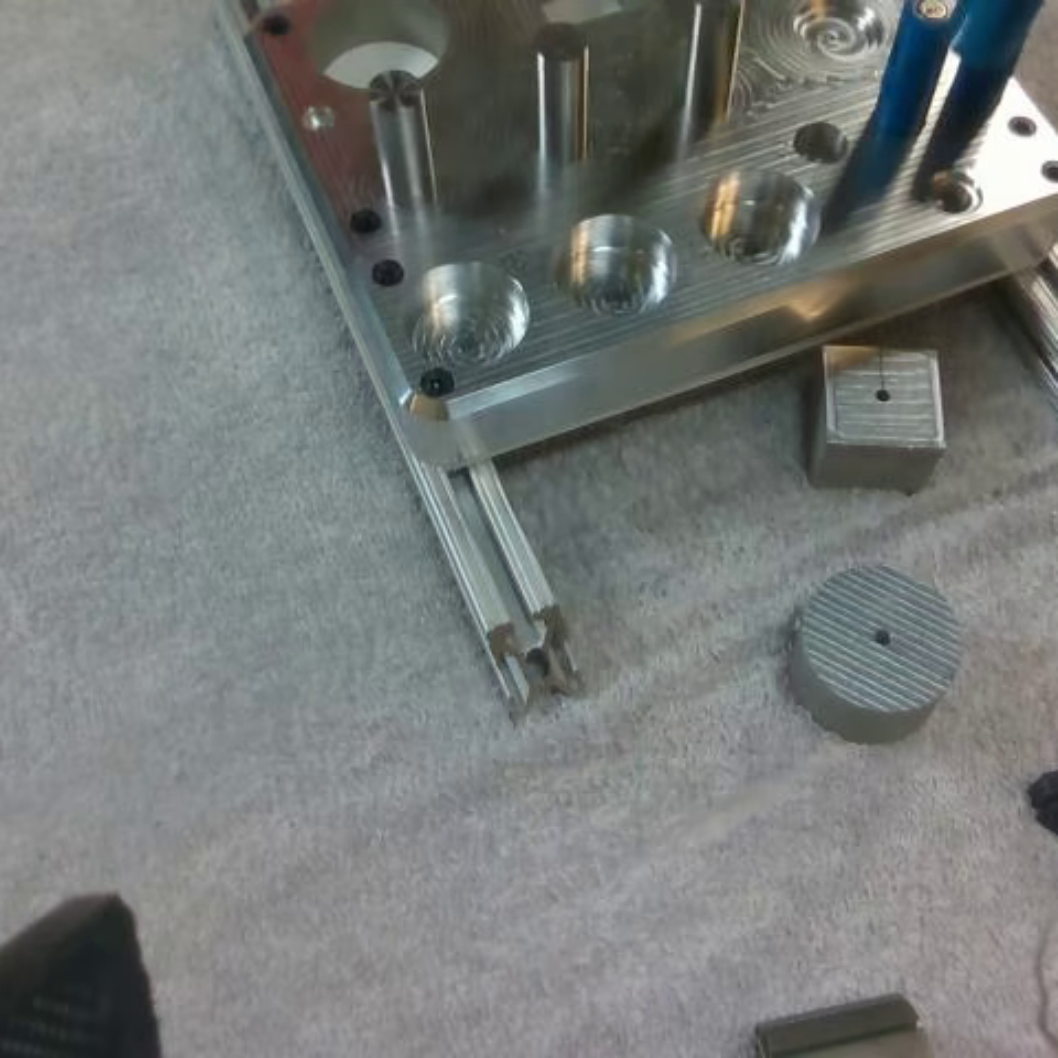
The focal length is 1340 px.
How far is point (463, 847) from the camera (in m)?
0.406
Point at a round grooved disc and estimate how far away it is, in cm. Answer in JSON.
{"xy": [878, 649], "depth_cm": 40.8}
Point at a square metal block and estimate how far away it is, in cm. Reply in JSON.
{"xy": [878, 402], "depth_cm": 44.7}
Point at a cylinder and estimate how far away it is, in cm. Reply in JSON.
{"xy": [397, 98], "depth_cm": 40.6}
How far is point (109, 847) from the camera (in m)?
0.404
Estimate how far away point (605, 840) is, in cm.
40.8
